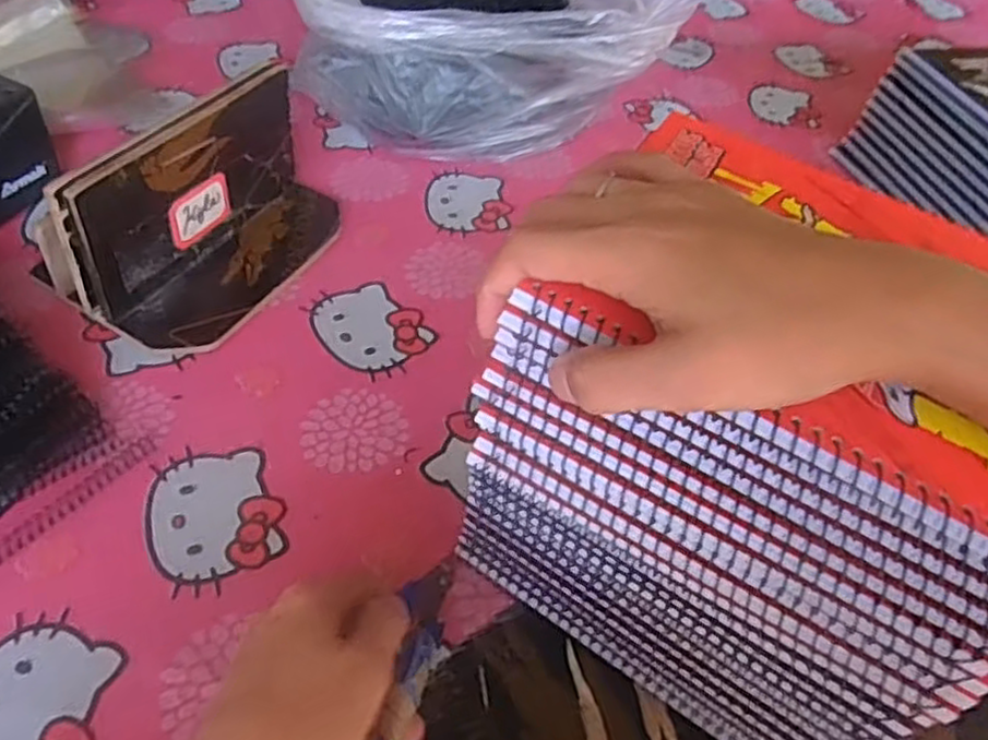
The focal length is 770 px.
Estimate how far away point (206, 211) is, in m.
0.492
